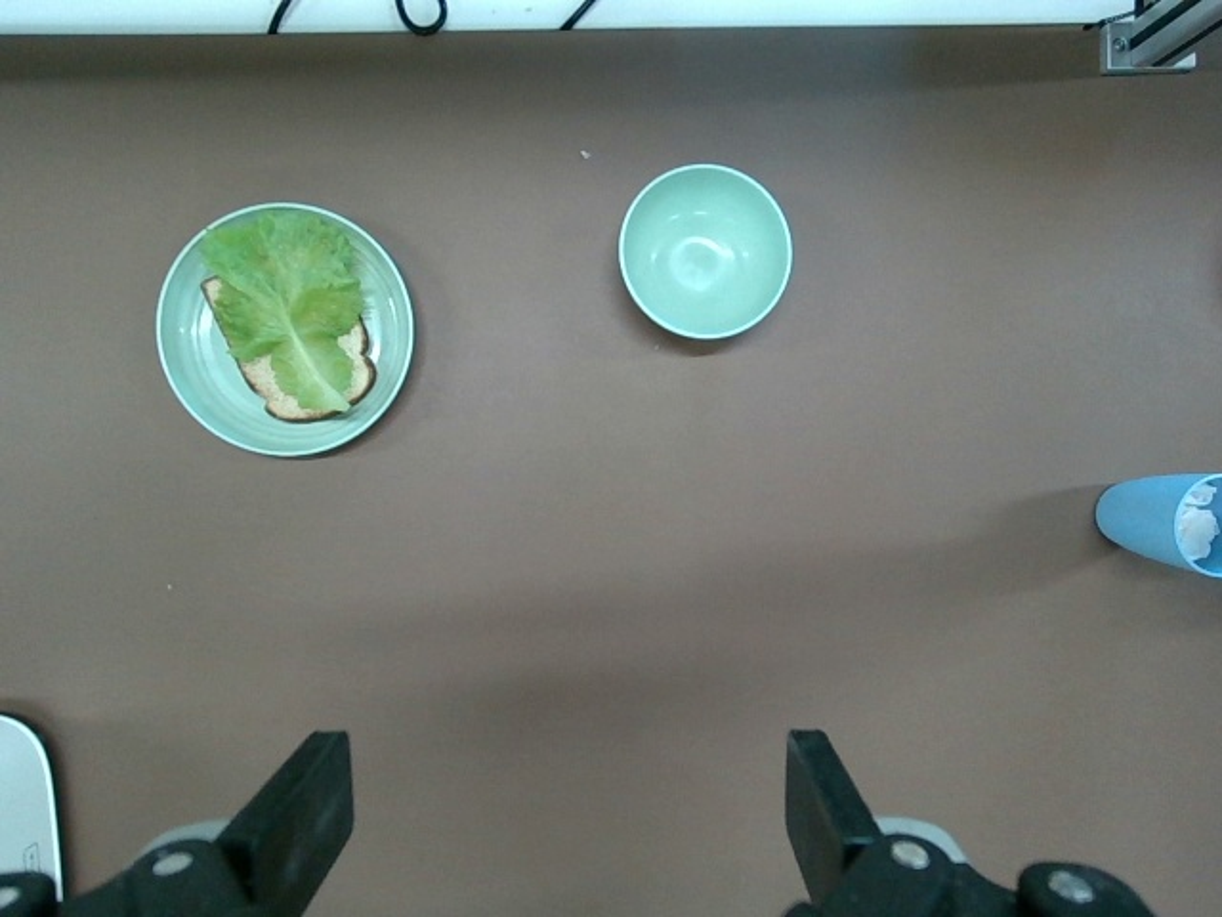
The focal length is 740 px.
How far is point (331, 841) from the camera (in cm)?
14.2
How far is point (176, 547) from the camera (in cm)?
60.5
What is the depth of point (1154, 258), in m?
0.647
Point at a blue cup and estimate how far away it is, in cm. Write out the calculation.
Position in the image: (1135, 511)
Edge pixels: (1158, 476), (1158, 560)
Apparent size = 560 − 476 = 84 px
Actual size ≈ 6.9 cm
Depth = focal length × actual size ÷ apparent size = 740 × 6.9 ÷ 84 = 60.8 cm
